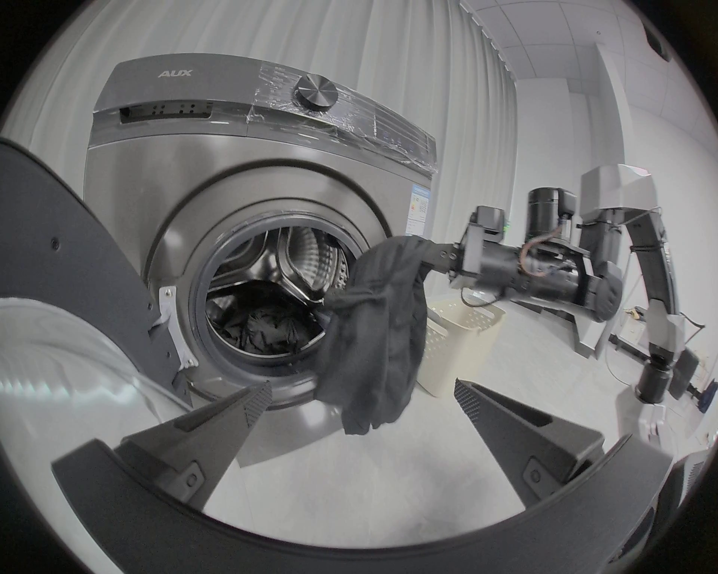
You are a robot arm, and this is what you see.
Pixel (x=247, y=340) sits 431 mm from the camera.
For pixel (x=499, y=160) versus pixel (x=227, y=328), the deeper object is pixel (x=499, y=160).
Straight-line distance, pixel (x=406, y=136) to pixel (x=415, y=156): 43 mm.
